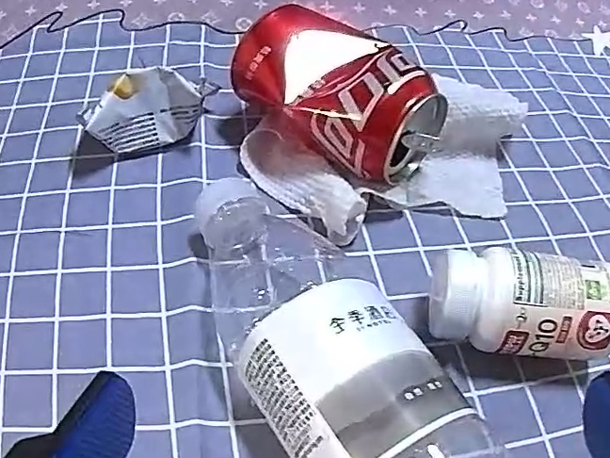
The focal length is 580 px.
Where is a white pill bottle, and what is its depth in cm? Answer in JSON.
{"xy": [528, 303], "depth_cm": 23.2}
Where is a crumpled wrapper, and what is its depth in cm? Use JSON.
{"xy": [147, 115], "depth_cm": 30.9}
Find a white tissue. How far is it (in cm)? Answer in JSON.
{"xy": [472, 162], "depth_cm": 34.5}
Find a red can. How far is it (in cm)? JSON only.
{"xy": [340, 101], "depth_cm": 28.2}
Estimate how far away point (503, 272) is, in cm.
23.6
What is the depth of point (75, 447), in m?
0.09
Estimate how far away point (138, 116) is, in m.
0.31
